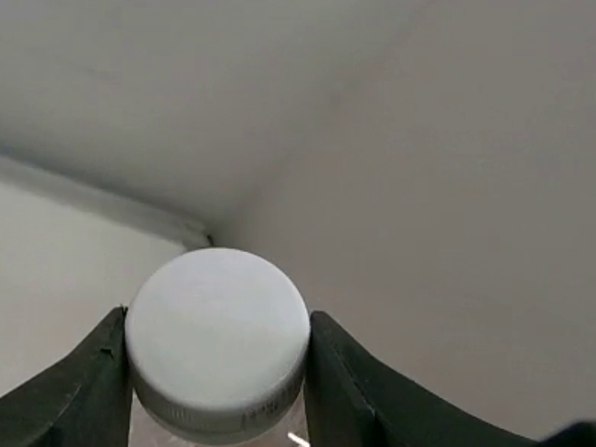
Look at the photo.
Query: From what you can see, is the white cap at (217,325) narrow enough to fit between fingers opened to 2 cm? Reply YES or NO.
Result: NO
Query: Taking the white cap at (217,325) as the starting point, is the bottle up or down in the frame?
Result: down
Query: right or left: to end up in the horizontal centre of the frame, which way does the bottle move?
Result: right
